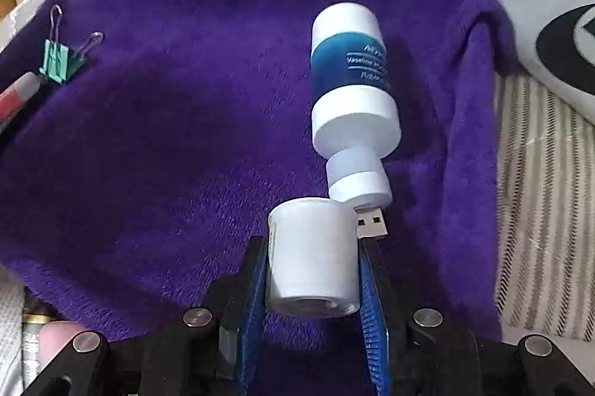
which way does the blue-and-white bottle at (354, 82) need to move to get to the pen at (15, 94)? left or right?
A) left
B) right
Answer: A
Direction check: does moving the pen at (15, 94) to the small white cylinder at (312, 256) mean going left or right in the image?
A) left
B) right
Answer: B
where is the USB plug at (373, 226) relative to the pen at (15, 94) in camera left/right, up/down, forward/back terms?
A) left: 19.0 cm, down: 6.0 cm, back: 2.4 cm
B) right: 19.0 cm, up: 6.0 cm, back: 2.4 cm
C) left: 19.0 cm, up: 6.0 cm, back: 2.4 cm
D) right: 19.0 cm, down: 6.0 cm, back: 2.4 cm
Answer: D
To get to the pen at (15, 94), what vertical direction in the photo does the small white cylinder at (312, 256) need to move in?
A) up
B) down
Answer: A
